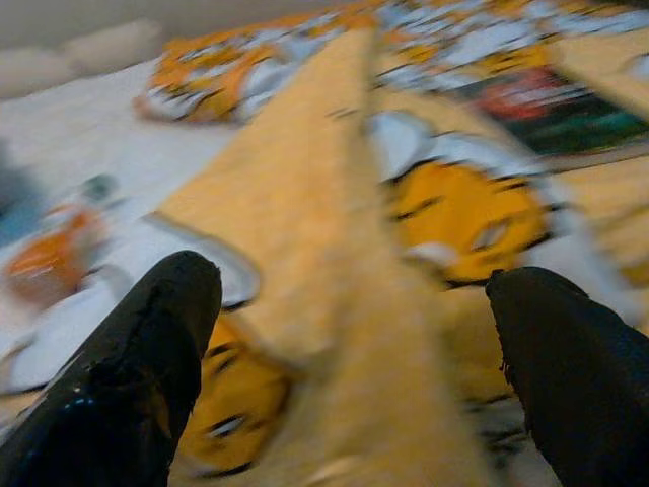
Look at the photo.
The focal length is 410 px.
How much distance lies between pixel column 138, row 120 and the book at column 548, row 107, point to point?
Approximately 0.711 m
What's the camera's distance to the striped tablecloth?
Not in this picture
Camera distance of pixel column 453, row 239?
Approximately 0.350 m
